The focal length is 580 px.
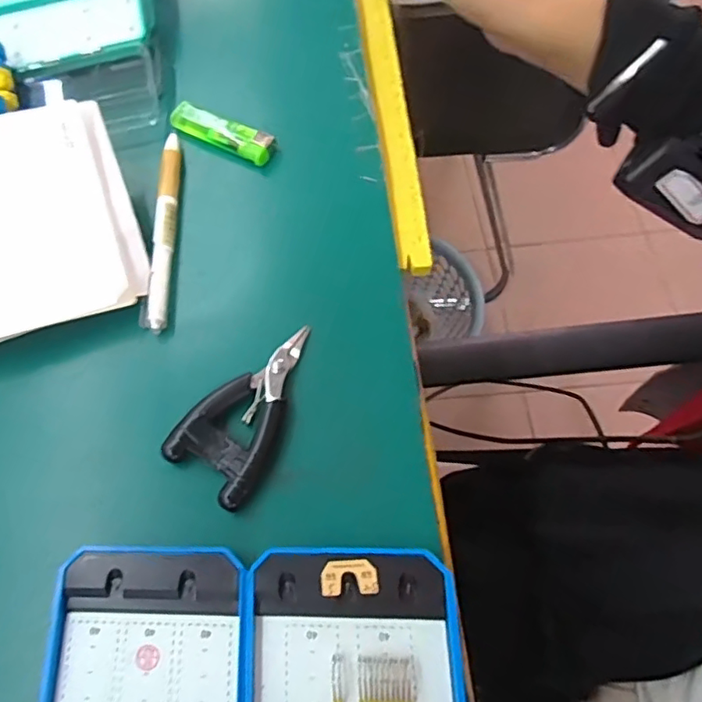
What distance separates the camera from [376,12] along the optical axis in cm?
41.0

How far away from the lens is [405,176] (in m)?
0.347

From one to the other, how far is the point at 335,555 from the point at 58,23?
39.3 cm

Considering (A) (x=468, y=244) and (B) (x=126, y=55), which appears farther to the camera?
(A) (x=468, y=244)

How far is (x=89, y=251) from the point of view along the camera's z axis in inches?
12.10

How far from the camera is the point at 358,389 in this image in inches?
12.13

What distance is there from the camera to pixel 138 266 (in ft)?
1.038

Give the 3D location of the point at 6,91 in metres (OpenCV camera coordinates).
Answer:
(-0.207, -0.156, 0.324)

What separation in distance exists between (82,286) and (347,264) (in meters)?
0.147

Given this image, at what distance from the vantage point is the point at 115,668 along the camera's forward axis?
9.48 inches

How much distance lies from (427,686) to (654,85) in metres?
0.330

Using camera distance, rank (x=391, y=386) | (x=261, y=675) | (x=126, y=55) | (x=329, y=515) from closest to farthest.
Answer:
(x=261, y=675) → (x=329, y=515) → (x=391, y=386) → (x=126, y=55)

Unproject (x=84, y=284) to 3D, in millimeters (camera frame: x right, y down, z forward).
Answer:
(-147, -37, 303)

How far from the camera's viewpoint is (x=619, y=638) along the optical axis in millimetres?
309

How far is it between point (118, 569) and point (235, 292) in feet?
0.516

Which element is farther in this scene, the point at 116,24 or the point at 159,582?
the point at 116,24

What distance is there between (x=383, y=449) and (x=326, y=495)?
39 mm

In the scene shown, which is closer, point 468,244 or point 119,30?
point 119,30

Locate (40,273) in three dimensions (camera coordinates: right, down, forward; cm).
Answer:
(-17.3, -4.3, 30.3)

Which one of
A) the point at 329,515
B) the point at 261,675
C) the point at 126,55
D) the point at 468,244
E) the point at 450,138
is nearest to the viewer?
the point at 261,675

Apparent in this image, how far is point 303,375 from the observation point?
30.5 centimetres

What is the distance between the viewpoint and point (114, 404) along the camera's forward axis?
313mm

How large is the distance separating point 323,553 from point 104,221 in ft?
0.697
